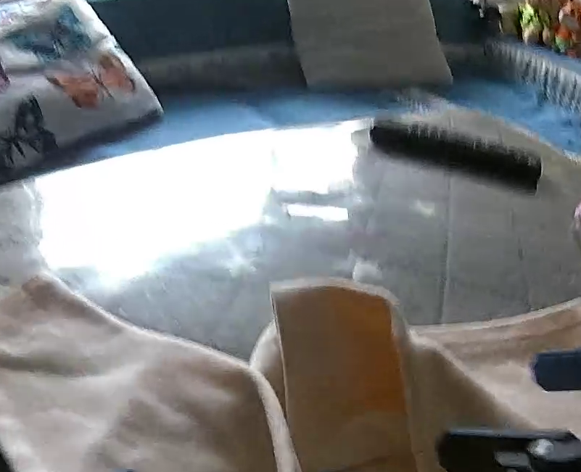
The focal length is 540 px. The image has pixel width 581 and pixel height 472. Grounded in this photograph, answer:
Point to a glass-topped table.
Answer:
(197, 220)

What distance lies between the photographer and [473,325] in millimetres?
276

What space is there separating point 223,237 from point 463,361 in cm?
17.1

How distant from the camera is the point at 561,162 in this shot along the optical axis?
524mm

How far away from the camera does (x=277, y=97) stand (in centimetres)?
168.2

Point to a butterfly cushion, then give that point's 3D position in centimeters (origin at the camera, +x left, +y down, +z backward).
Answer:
(16,89), at (66.8, -40.2, -121.3)

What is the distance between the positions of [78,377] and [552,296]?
28.6 centimetres

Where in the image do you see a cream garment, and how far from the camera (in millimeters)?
(154,408), 204 millimeters

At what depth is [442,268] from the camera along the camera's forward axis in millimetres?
337

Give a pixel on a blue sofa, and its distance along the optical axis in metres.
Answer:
(262, 104), 1.616 metres

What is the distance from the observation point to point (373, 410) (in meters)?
0.204

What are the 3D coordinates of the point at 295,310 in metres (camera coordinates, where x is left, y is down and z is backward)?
(-0.002, 0.029, -0.210)

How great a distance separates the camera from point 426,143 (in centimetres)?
49.4

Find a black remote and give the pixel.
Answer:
[455,154]

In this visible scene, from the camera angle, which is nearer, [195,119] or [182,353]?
[182,353]

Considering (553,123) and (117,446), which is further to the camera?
(553,123)

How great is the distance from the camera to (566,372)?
21.7 cm

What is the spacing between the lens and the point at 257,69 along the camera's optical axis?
5.939ft

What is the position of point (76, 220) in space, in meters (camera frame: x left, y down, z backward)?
(0.151, -0.015, -0.365)

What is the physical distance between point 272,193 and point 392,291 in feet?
0.440

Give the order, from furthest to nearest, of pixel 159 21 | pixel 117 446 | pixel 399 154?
pixel 159 21
pixel 399 154
pixel 117 446

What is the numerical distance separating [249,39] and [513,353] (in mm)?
1722
